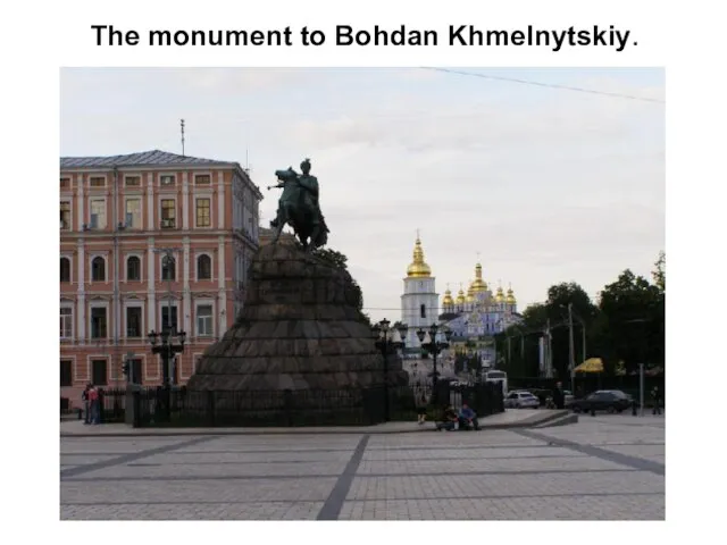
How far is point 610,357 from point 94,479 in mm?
52564

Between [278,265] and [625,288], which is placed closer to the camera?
[278,265]

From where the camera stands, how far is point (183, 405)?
33.7 m

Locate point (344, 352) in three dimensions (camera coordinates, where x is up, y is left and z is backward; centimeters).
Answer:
(-228, 53, -3316)

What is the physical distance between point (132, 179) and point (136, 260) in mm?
4487

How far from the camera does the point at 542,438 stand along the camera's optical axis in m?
26.4

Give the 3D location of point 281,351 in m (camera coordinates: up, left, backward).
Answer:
(-2.22, 2.32, -32.78)

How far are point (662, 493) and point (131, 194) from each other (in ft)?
177

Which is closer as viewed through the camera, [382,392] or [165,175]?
[382,392]

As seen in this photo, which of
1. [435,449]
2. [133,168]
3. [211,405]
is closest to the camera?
[435,449]

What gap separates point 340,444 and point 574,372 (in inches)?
1923

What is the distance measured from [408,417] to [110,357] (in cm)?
3201

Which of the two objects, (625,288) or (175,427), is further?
(625,288)

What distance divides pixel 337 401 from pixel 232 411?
2937mm

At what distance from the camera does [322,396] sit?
104ft

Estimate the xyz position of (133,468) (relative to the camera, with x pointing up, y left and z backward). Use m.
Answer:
(-3.34, 3.92, -19.89)

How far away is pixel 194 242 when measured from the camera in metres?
65.5

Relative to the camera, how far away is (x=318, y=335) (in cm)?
3322

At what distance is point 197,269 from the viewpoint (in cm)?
6562

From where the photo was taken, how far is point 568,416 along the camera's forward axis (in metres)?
38.7

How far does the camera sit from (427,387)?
41781 millimetres

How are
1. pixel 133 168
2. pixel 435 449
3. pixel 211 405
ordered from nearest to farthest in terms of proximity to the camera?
pixel 435 449, pixel 211 405, pixel 133 168

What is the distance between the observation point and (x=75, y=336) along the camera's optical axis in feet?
209
